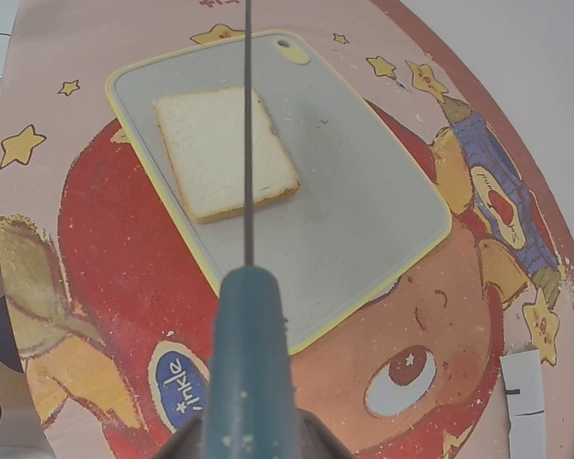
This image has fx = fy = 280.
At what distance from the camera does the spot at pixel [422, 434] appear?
5.9 in.
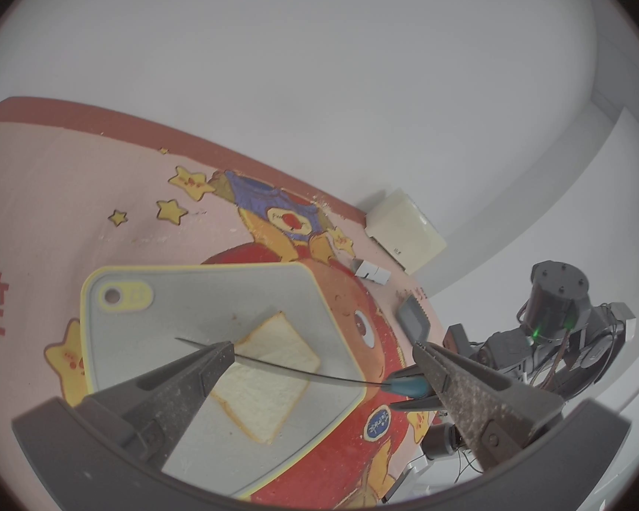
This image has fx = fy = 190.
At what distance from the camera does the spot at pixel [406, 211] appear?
19.7 in.
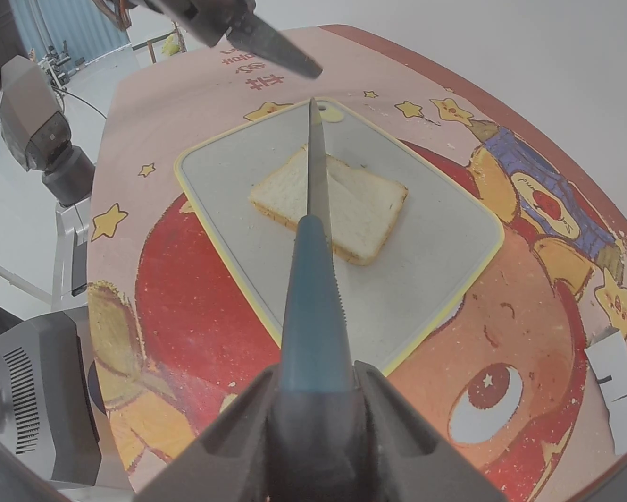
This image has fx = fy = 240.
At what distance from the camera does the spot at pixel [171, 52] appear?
96.3 in.
